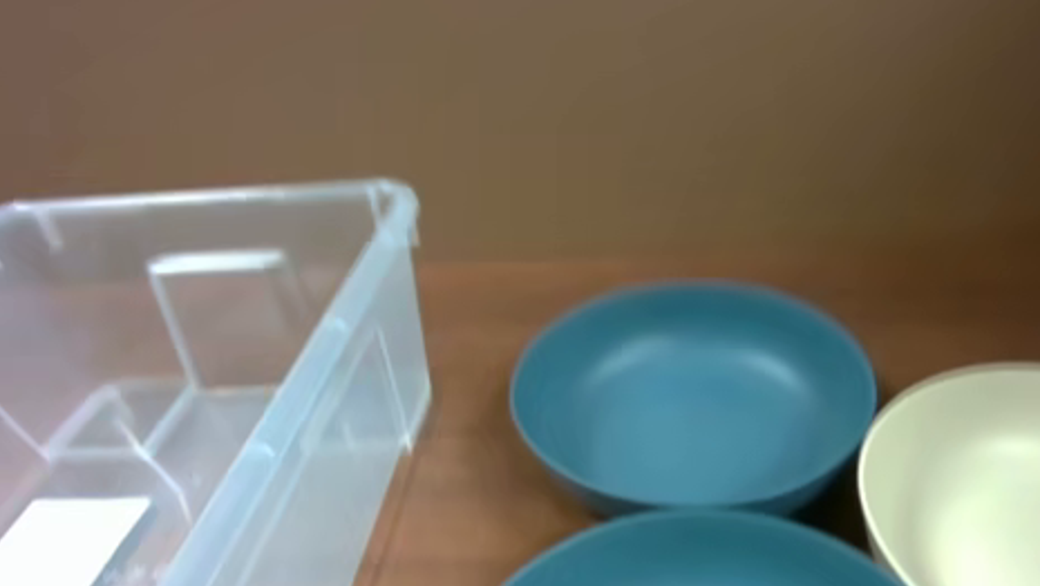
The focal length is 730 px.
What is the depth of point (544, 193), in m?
0.593
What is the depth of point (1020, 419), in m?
0.395
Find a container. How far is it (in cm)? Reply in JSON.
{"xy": [166, 358], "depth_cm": 49.4}
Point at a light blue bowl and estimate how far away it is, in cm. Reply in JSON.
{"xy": [694, 385], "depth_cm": 46.8}
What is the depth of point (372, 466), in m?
0.378
